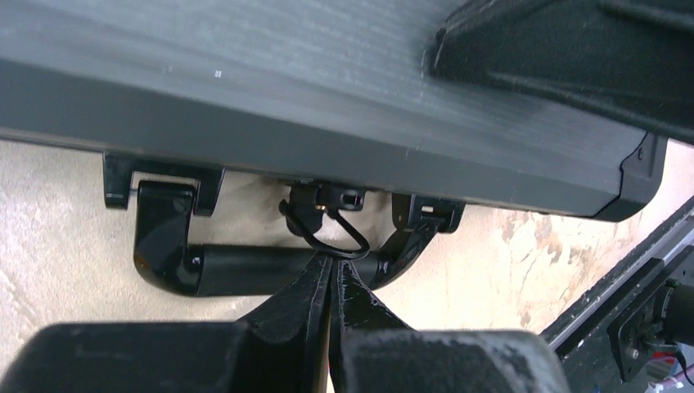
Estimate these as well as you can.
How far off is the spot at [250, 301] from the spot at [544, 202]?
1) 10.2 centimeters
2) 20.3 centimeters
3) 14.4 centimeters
3) 14.4 centimeters
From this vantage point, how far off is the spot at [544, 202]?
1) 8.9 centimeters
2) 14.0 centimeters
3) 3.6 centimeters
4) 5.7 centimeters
2) 14.0 centimeters
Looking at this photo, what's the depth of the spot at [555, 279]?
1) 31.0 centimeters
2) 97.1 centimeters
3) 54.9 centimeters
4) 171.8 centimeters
1) 31.0 centimeters
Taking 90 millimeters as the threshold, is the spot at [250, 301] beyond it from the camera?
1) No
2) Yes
2) Yes
